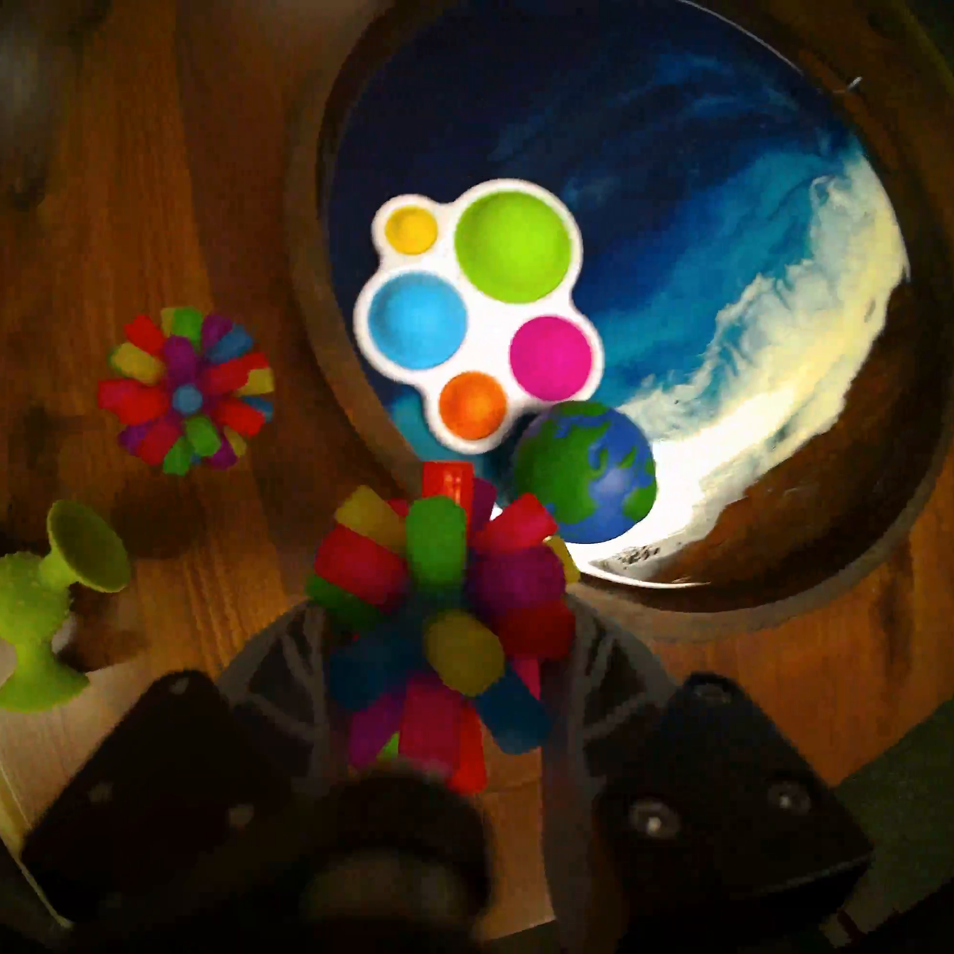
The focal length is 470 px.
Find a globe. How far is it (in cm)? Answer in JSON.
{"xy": [583, 458], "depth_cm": 17.7}
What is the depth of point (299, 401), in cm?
24.2
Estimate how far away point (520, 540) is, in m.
0.11
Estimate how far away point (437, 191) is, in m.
0.23
